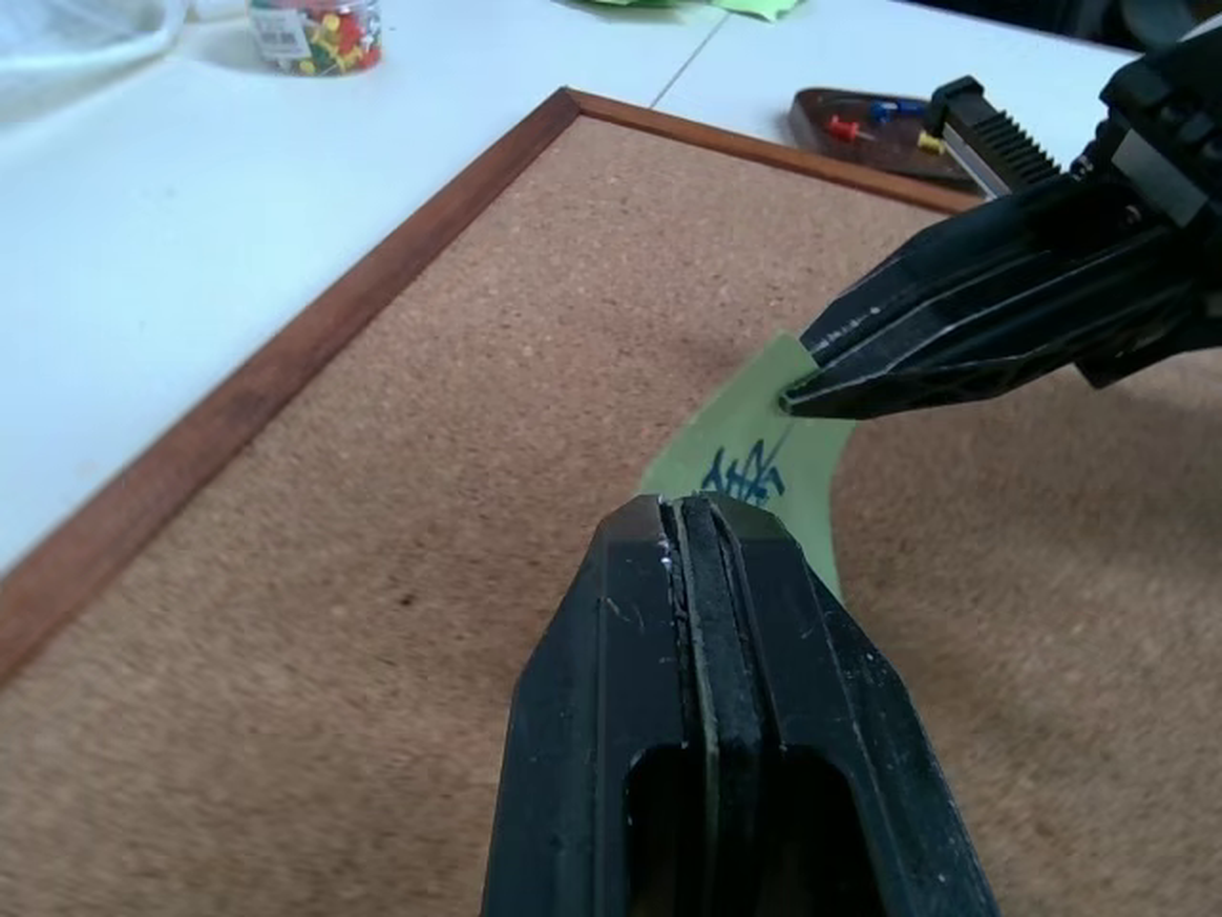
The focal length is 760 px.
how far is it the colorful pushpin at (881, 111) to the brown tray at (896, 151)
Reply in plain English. I'd say 4.1 cm.
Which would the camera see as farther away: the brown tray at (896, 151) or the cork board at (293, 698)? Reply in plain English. Farther: the brown tray
